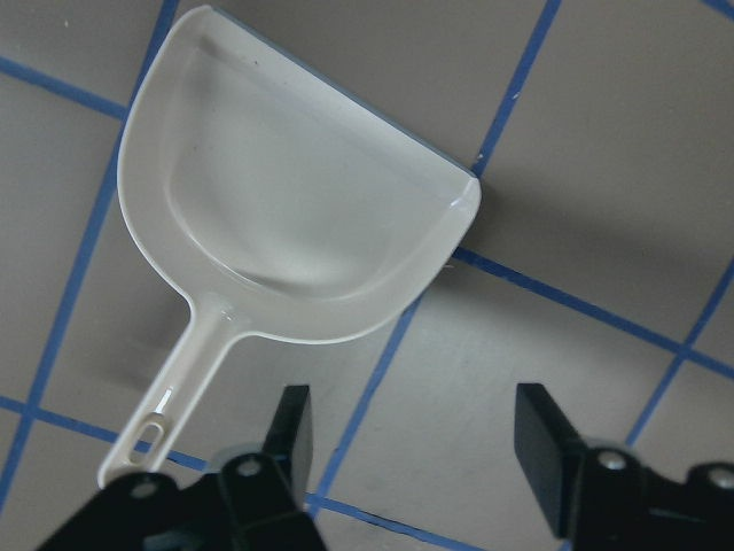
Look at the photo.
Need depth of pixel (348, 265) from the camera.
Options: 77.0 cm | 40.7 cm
40.7 cm
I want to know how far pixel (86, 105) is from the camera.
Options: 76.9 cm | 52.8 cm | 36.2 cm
36.2 cm
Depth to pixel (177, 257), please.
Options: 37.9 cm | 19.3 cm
37.9 cm
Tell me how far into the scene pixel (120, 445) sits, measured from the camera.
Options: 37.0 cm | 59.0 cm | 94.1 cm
37.0 cm
